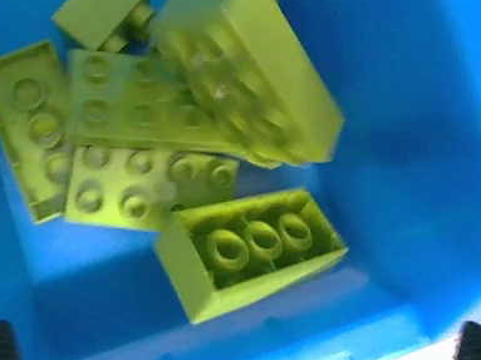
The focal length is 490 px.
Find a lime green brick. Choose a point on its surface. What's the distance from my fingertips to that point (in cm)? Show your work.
Where the fingertips would meet: at (236, 350), depth: about 9.3 cm
Lime green brick: at (122, 187), depth: about 17.4 cm
Ahead = object depth - fingertip depth = 17.4 - 9.3 = 8.1 cm
Right of the fingertips: about -3.9 cm
Down from the fingertips: about -2.8 cm
Total distance = sqrt(ahead^2 + right^2 + down^2) = sqrt(8.1^2 + (-3.9)^2 + (-2.8)^2) = 9.4 cm
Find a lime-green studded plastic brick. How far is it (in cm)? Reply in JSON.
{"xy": [231, 254], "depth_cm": 15.5}
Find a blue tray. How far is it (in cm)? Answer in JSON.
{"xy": [462, 191], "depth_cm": 12.4}
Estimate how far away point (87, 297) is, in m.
0.20
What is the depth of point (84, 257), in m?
0.20
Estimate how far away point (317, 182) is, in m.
0.21
